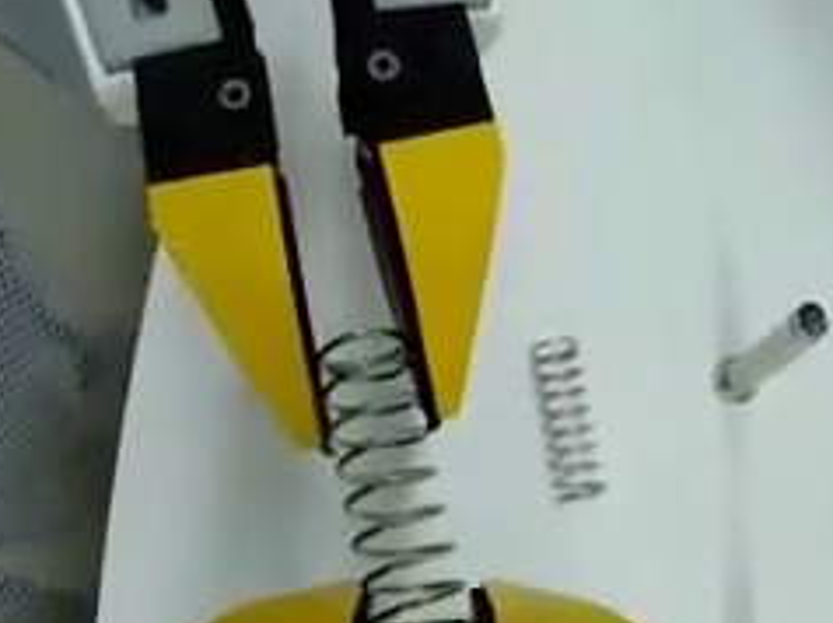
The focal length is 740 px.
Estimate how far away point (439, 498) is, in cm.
22.3
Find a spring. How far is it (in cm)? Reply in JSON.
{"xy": [558, 365], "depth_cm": 24.1}
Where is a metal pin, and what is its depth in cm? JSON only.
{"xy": [743, 376], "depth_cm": 22.1}
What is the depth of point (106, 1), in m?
0.116
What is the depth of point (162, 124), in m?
0.116
